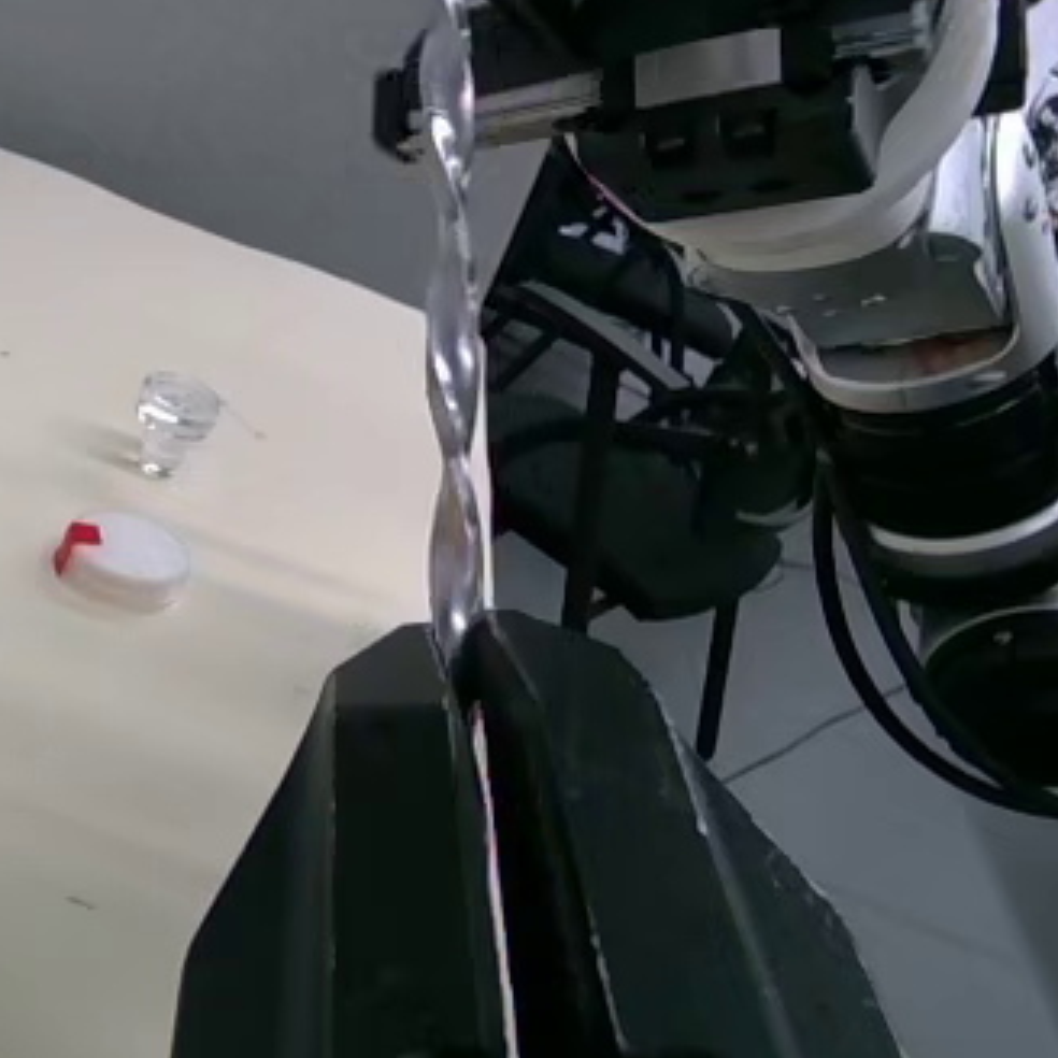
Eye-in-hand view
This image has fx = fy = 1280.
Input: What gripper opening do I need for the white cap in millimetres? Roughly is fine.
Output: 38 millimeters
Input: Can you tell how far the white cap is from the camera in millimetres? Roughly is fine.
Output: 384 millimeters
